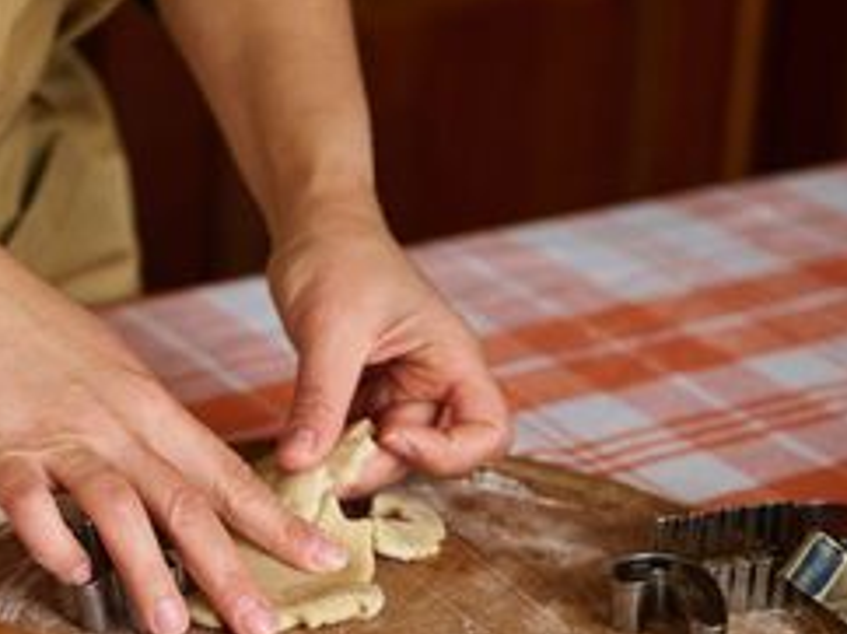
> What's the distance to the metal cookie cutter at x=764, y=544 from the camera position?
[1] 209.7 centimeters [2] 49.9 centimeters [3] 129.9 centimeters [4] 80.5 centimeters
3
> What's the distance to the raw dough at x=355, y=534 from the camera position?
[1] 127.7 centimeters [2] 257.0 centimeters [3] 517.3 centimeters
1
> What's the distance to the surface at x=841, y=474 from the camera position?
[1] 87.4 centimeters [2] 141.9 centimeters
2
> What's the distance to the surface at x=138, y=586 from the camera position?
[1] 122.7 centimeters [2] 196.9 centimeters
1
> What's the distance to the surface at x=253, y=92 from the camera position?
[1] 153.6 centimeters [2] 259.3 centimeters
1
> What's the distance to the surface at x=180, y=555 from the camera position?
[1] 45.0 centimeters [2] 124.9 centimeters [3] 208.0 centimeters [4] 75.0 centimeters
2
